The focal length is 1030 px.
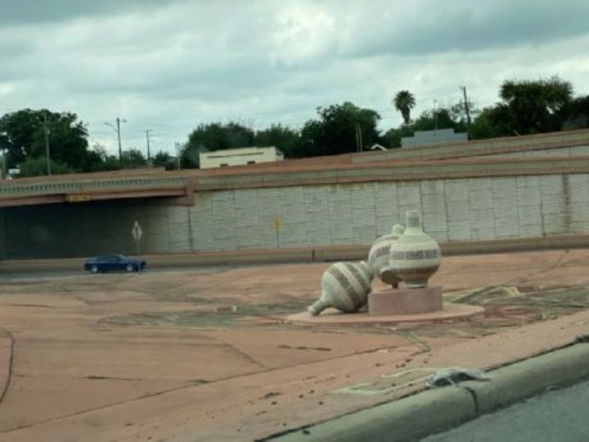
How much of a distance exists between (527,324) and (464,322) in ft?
4.30

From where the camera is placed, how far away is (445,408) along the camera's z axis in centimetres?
846

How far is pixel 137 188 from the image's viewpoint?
74.5m

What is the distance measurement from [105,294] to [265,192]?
41.7 meters

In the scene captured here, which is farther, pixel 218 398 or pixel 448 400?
pixel 218 398

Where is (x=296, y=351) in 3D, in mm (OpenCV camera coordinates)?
(28, 1740, 13780)

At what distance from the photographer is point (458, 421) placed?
28.1 ft

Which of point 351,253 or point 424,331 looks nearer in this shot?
point 424,331

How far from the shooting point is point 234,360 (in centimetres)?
1295

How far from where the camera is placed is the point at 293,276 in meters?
34.9

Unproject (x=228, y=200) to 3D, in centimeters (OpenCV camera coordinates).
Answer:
(-473, -150, 7445)

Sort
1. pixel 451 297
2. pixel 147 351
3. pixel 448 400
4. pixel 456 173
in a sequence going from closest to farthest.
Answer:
pixel 448 400
pixel 147 351
pixel 451 297
pixel 456 173

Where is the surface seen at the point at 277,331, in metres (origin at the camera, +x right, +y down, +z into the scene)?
(-0.27, 1.80, 16.77)

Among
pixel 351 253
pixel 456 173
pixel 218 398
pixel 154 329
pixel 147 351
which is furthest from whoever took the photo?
pixel 456 173

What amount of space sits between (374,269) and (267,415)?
11.2 meters

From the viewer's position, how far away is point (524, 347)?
11.6 m

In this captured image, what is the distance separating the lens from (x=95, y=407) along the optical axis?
9975mm

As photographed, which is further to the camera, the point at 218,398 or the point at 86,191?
the point at 86,191

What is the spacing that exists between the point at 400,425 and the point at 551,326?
644 cm

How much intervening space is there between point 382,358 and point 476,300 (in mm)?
9399

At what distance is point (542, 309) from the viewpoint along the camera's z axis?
58.8 feet

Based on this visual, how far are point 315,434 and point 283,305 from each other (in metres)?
16.4

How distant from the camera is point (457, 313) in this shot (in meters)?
17.7
